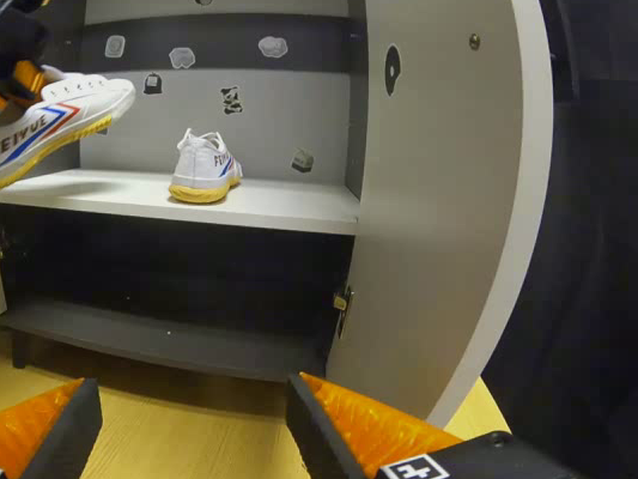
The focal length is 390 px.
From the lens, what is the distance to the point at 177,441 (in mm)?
408

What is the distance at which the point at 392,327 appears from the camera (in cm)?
23.7

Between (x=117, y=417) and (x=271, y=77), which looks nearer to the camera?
(x=117, y=417)

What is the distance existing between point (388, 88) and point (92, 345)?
457 millimetres

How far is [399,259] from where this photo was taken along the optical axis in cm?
24.5

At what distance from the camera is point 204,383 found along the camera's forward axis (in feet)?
1.754

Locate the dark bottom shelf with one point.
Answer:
(170,339)

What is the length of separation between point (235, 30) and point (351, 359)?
1.886ft

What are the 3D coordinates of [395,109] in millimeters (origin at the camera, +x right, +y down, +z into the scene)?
(61, -103, 262)

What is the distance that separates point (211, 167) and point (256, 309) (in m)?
0.279

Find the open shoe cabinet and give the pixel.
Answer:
(451, 170)

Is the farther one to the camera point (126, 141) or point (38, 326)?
point (126, 141)

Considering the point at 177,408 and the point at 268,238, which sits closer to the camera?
the point at 177,408

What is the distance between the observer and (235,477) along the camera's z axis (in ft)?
1.214

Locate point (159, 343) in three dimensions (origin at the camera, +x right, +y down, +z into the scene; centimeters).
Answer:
(-19.1, 15.2, 43.5)

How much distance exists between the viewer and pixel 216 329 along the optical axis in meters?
0.489

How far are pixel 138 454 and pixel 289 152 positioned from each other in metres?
0.555

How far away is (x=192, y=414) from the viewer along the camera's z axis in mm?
463

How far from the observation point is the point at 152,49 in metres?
0.538
